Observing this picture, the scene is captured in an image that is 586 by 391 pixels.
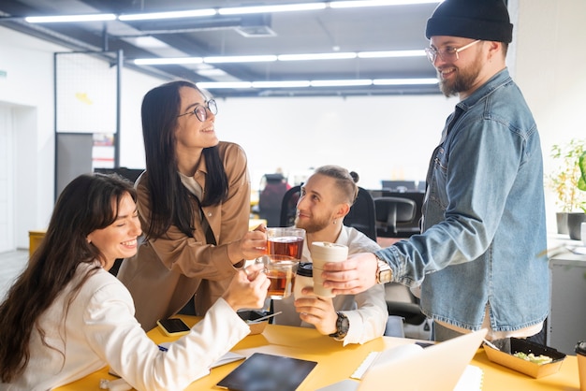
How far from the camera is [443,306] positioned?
1506 millimetres

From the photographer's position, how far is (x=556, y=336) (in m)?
2.82

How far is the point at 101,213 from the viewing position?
1.57m

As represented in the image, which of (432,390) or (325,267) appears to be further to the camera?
(325,267)

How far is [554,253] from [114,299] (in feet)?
3.52

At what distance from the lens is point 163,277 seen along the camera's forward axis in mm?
1996

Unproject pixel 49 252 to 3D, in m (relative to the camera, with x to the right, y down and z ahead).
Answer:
(-0.74, 0.17, 1.48)

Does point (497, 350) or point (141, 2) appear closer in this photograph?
point (497, 350)

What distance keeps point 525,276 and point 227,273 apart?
1037mm

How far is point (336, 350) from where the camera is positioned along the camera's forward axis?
5.13 feet

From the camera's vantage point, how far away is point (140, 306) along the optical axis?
196 centimetres

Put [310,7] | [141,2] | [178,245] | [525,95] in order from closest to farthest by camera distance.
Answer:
[178,245], [525,95], [310,7], [141,2]

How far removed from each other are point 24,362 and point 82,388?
0.68 ft

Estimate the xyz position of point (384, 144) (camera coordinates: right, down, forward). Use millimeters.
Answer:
(2491, -1392, 13242)

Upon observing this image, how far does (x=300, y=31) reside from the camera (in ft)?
31.1

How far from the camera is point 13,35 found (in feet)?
25.3

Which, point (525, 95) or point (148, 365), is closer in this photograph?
point (148, 365)

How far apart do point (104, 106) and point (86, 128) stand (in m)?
0.59

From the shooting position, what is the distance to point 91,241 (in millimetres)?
1601

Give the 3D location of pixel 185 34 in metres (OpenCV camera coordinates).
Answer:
(-2.21, -3.33, 10.02)

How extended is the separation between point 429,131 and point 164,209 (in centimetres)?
1193

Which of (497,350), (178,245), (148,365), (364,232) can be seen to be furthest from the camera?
(364,232)

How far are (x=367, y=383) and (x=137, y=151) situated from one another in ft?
38.1
